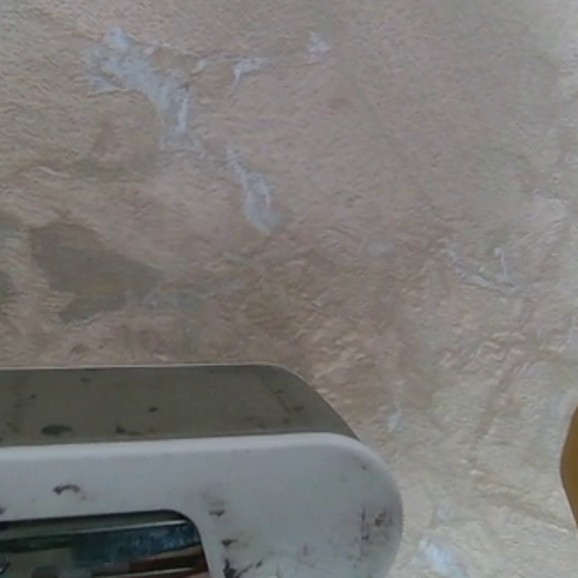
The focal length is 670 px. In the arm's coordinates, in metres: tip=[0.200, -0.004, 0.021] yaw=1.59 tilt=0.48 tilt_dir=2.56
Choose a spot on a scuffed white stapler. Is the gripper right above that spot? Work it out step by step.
Scuffed white stapler: pixel (146, 458)
Spot straight below the gripper: (237, 448)
Offset right in the picture ≈ -0.015 m
Offset up in the picture ≈ 0.008 m
Picture right, in the arm's axes = (cos(yaw), sin(yaw)) = (cos(1.59), sin(1.59)) = (-0.019, 1.000)
Picture up, in the arm's axes = (-sin(yaw), cos(yaw)) = (-1.000, -0.019)
Move = offset right × picture right + offset up × picture up = -0.015 × (-0.019, 1.000) + 0.008 × (-1.000, -0.019) = (-0.008, -0.015) m
Target = tip + move = (0.200, -0.004) + (-0.008, -0.015) = (0.192, -0.019) m
Distance to move = √((-0.008)² + (-0.015)²) = 0.017 m
Lined up (within 0.02 m)? 0.017 < 0.02, so yes
